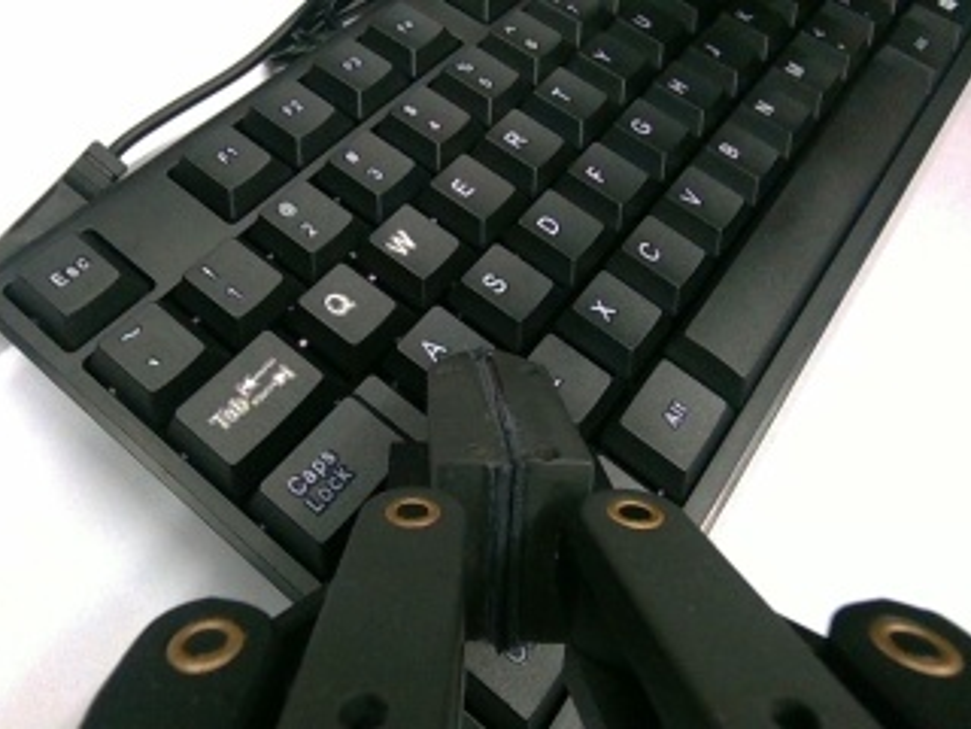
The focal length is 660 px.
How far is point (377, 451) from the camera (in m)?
0.11
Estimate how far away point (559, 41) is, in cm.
15.9
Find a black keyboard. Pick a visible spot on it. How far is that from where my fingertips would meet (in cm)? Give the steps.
Where the fingertips would meet: at (481, 408), depth ≈ 11.4 cm
Black keyboard: at (578, 183), depth ≈ 14.0 cm
Forward = object depth − fingertip depth = 14.0 − 11.4 = 2.6 cm
Right of the fingertips ≈ 2.3 cm
Down from the fingertips ≈ -4.6 cm
Total distance = √(forward² + right² + down²) = √(2.6² + 2.3² + (-4.6)²) = 5.8 cm
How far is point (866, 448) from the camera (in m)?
0.14
